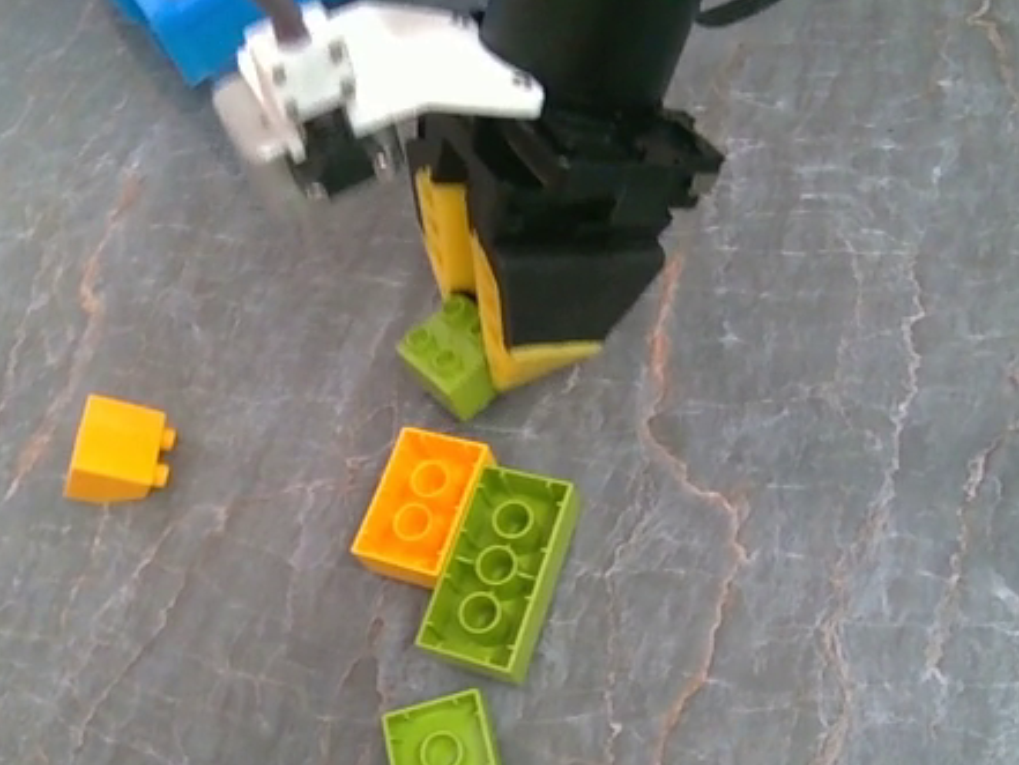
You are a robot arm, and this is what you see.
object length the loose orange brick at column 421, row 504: 52 mm
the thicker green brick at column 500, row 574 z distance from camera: 295 mm
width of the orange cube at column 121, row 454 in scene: 34 mm
